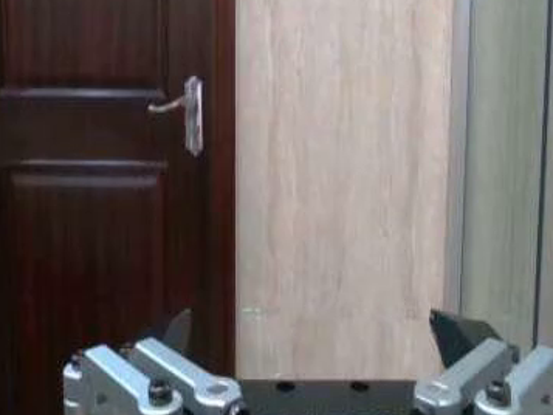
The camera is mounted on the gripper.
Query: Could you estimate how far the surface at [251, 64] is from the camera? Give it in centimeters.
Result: 116.9 cm
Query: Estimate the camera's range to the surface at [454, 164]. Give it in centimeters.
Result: 116.5 cm
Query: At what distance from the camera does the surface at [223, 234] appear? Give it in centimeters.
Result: 120.4 cm
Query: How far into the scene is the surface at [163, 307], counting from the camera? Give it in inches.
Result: 52.9 in
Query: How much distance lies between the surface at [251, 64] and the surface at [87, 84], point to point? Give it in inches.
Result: 17.3 in
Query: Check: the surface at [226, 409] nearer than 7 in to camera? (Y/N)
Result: Y
